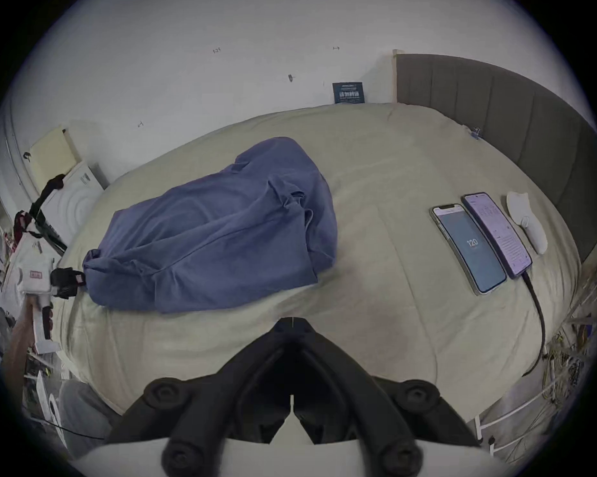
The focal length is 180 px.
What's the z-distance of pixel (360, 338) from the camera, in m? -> 0.143 meters.
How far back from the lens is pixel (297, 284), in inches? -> 6.8 inches.
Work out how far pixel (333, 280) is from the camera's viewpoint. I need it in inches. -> 7.3 inches.
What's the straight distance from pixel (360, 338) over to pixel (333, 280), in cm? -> 6.6 centimeters.
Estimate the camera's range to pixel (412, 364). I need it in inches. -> 4.6 inches.
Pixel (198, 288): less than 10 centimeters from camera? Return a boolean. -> False
